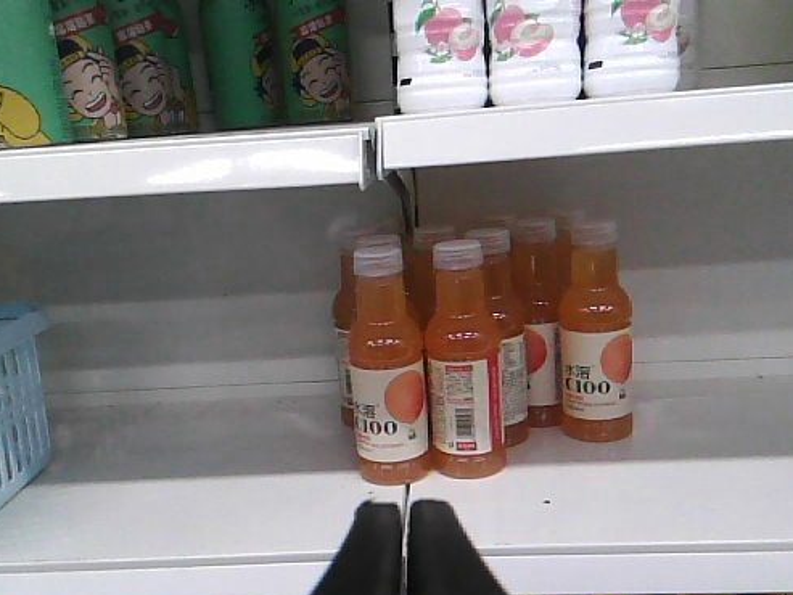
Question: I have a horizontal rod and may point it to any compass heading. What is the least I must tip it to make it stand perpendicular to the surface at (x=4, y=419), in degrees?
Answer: 5°

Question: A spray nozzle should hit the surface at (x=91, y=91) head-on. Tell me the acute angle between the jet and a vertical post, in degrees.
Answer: 87°

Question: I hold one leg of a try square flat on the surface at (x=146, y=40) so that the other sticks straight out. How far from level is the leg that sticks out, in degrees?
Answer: 4°

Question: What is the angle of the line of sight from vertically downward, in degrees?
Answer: 76°

